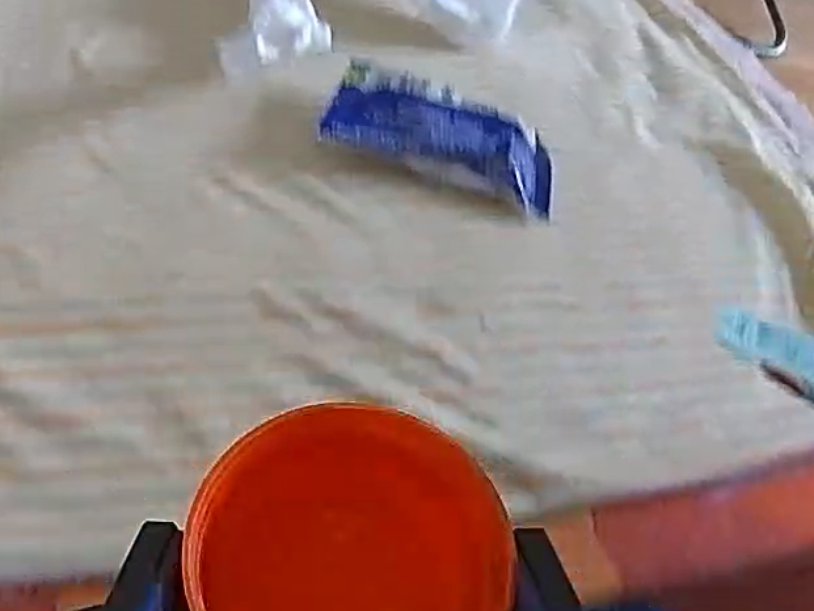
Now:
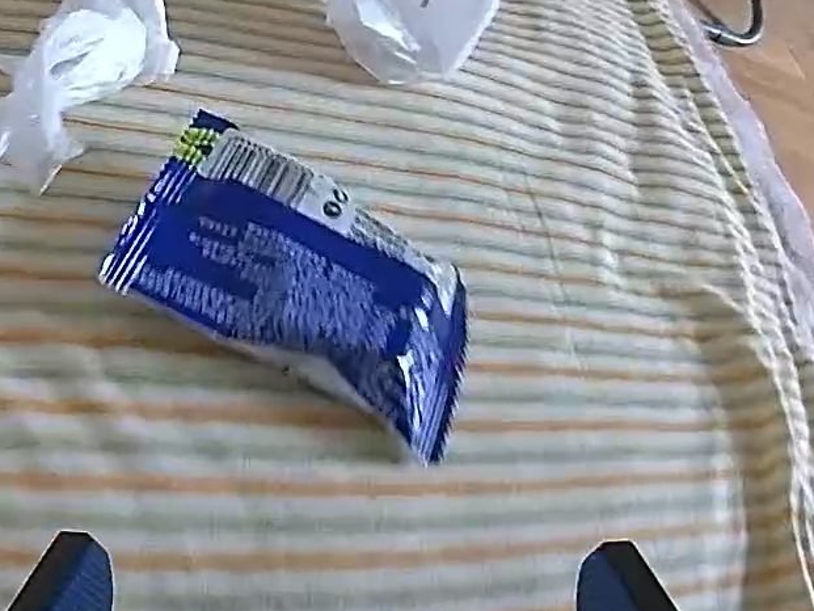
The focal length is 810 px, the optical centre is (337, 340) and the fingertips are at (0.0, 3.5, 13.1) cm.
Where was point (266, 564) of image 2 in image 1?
[450, 270]
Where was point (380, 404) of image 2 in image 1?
[502, 185]
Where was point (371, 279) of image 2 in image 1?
[479, 122]
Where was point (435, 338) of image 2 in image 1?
[528, 153]
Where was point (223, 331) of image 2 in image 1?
[397, 152]
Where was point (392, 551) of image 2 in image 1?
[530, 265]
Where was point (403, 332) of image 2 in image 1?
[506, 145]
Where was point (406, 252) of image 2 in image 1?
[498, 113]
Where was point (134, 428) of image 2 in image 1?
[353, 210]
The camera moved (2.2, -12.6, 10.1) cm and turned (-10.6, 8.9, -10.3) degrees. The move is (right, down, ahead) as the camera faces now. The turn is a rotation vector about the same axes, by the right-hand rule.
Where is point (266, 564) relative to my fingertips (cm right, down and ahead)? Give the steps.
Same point in image 1: (450, 270)
Lens distortion: small
Corrected for the turn = (450, 270) rotated by (10.6, -8.9, 10.3) degrees = (350, 128)
Parallax in y = 128 − 564 = -436 px
Pixels from centre = 128 − 340 = -212 px
Depth = (focal length × move down − pixels from centre × move ahead) ÷ parallax = (810 × (-12.6) − (-212) × 10.1) ÷ (-436) = (-10206 − (-2141.2)) ÷ (-436) = -8064.8 ÷ (-436) = 18.5 cm
Right of the camera ≈ -1.7 cm
Down from the camera ≈ 5.3 cm
From the fingertips = (right, down, depth) − fingertips = (-1.7, 5.3, 18.5) − (0.0, 3.5, 13.1) = (-1.7, 1.8, 5.4) cm
Between the fingers? no
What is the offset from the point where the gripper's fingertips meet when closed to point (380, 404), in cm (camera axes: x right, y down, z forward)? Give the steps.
Same point in image 1: (502, 185)
Lens distortion: small
Corrected for the turn = (502, 185) rotated by (10.6, -8.9, 10.3) degrees = (419, 50)
Parallax in y = 50 − 404 = -354 px
Pixels from centre = 50 − 340 = -290 px
Depth = (focal length × move down − pixels from centre × move ahead) ÷ parallax = (810 × (-12.6) − (-290) × 10.1) ÷ (-354) = (-10206 − (-2929)) ÷ (-354) = -7277 ÷ (-354) = 20.6 cm
Right of the camera = (x − centre x) × depth ÷ focal length = (380 − 337) × 20.6 ÷ 810 = 1.1 cm
Down from the camera = (y − centre y) × depth ÷ focal length = (404 − 340) × 20.6 ÷ 810 = 1.6 cm
From the fingertips = (right, down, depth) − fingertips = (1.1, 1.6, 20.6) − (0.0, 3.5, 13.1) = (1.1, -1.9, 7.5) cm
Between the fingers? no
